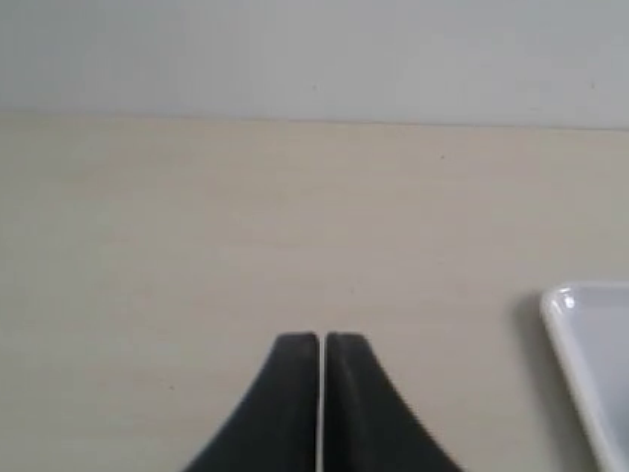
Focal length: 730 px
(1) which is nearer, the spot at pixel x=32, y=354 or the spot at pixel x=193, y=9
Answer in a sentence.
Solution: I'd say the spot at pixel x=32, y=354.
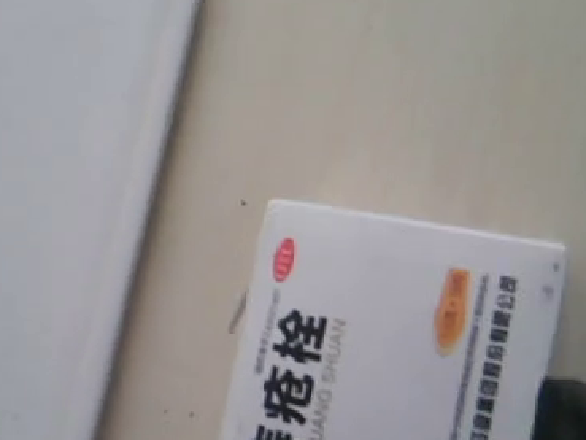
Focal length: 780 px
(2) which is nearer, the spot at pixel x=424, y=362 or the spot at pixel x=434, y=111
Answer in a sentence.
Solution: I'd say the spot at pixel x=424, y=362.
